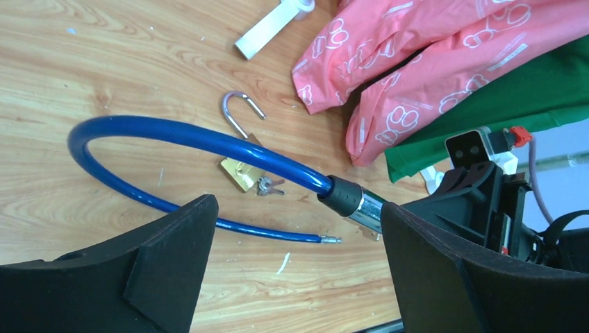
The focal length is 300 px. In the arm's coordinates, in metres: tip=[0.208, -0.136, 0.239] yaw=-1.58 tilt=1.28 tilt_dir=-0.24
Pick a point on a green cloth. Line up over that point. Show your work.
Green cloth: pixel (536, 98)
Where the gripper would land: (168, 238)
Gap right in the image: about 0.284 m
Gap up in the image: about 0.151 m
Image right, in the arm's axes = (cos(yaw), sin(yaw)) = (cos(-1.58), sin(-1.58)) = (-0.009, -1.000)
Image up, in the arm's axes = (-sin(yaw), cos(yaw)) = (1.000, -0.009)
Move = gap right * image right + gap up * image up = 0.284 * (-0.009, -1.000) + 0.151 * (1.000, -0.009) = (0.148, -0.285) m
New position = tip + move = (0.208, -0.136) + (0.148, -0.285) = (0.356, -0.421) m
Length of the move = sqrt(0.148^2 + (-0.285)^2) = 0.321 m
Lined up before moving (within 0.02 m)? 0.321 >= 0.02, so no
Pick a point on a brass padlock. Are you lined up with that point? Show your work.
Brass padlock: pixel (242, 173)
Where the gripper would land: (168, 238)
Gap right in the image: about 0.073 m
Gap up in the image: about 0.086 m
Image right, in the arm's axes = (cos(yaw), sin(yaw)) = (cos(-1.58), sin(-1.58)) = (-0.009, -1.000)
Image up, in the arm's axes = (-sin(yaw), cos(yaw)) = (1.000, -0.009)
Move = gap right * image right + gap up * image up = 0.073 * (-0.009, -1.000) + 0.086 * (1.000, -0.009) = (0.085, -0.074) m
New position = tip + move = (0.208, -0.136) + (0.085, -0.074) = (0.293, -0.210) m
Length of the move = sqrt(0.085^2 + (-0.074)^2) = 0.113 m
Lined up (within 0.02 m)? 0.113 >= 0.02, so no
